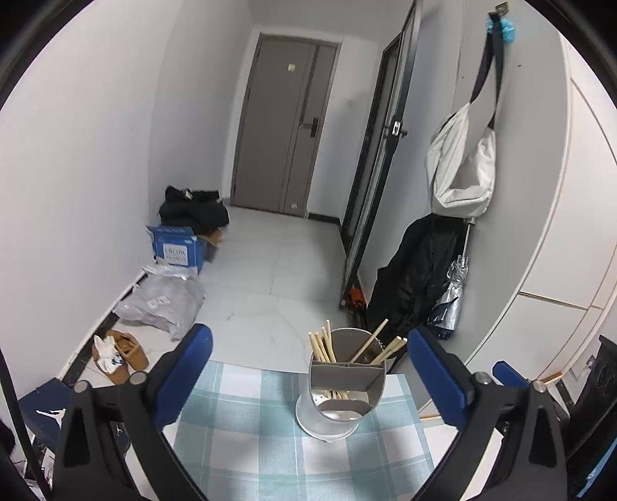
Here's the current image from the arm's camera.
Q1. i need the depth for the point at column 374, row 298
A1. 800 mm

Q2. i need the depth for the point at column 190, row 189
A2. 1502 mm

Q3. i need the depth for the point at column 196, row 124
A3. 1296 mm

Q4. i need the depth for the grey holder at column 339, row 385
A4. 308 mm

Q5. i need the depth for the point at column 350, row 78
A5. 1775 mm

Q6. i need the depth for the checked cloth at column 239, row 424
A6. 308 mm

